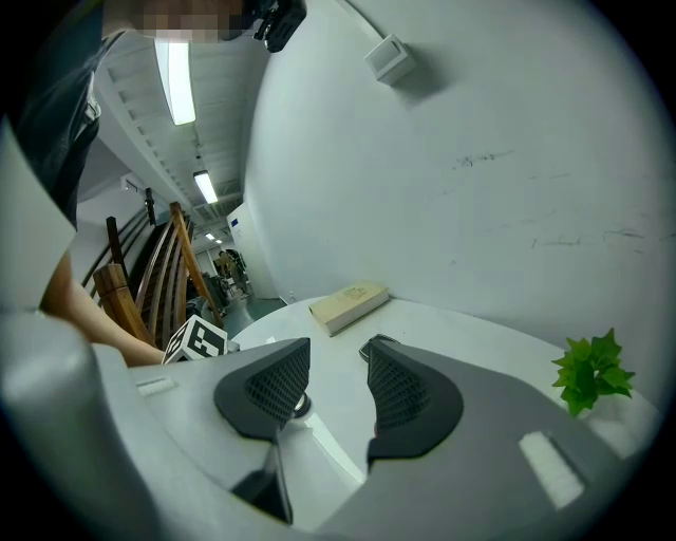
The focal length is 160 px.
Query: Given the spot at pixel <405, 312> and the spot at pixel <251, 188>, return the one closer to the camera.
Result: spot at pixel <405, 312>
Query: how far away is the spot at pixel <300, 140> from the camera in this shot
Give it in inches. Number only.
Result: 22.6
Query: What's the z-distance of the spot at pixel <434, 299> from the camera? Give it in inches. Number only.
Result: 14.5
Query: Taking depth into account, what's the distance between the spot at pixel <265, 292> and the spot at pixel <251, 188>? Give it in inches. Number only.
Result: 89.6
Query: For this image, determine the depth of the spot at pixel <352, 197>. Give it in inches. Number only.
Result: 18.8
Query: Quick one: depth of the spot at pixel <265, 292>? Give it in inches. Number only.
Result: 131.2
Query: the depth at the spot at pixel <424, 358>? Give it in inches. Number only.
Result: 2.9
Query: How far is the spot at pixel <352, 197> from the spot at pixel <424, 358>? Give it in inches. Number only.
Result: 19.1
